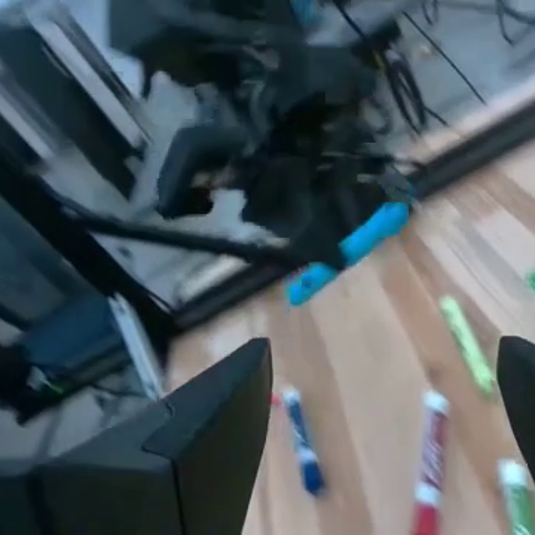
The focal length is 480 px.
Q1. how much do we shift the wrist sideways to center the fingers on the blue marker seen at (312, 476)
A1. left 3.4 cm

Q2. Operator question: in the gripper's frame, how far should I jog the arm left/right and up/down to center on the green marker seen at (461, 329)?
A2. right 10.4 cm, down 15.5 cm

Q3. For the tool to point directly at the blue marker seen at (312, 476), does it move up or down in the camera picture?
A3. down

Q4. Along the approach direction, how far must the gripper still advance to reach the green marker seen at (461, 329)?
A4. 31.0 cm

